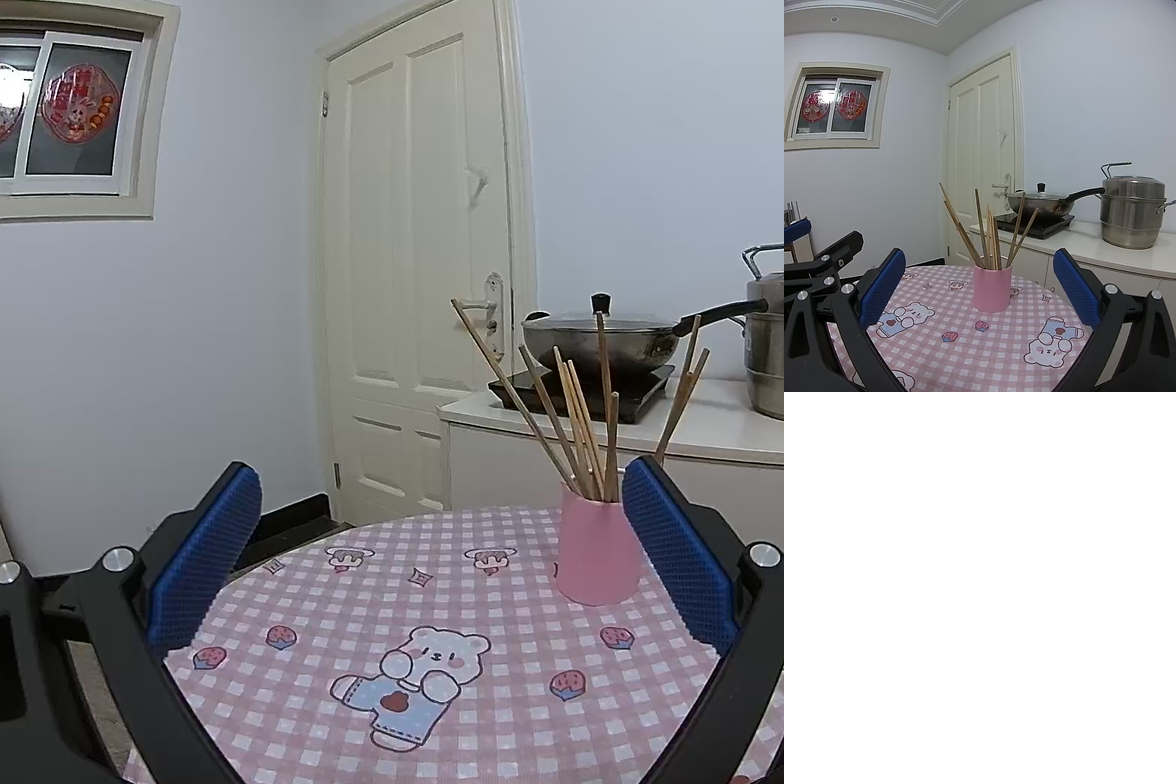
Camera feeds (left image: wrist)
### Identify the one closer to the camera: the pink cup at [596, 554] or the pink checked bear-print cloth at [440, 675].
the pink checked bear-print cloth

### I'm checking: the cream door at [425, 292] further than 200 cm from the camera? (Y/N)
N

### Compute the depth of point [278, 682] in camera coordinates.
about 28.8 cm

